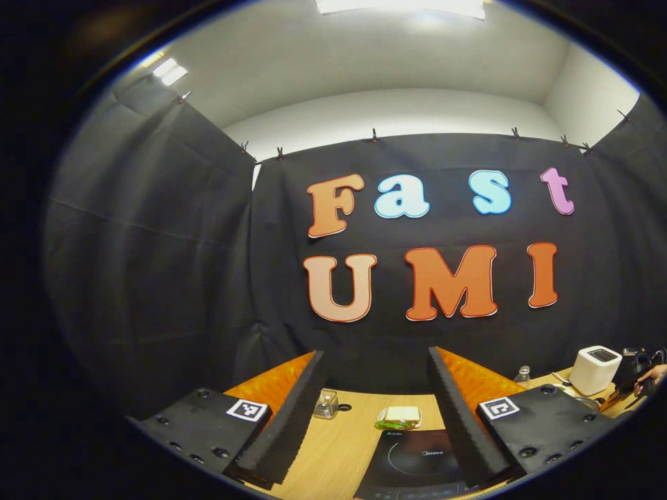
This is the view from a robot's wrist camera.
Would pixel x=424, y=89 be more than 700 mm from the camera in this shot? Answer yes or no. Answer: yes
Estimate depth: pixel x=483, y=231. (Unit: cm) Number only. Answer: 69.8
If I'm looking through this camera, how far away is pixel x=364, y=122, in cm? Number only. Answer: 180.8
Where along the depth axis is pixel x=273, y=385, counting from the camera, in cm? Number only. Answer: 9.7
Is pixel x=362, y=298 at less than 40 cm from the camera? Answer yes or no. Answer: no
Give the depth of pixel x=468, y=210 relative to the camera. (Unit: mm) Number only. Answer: 735
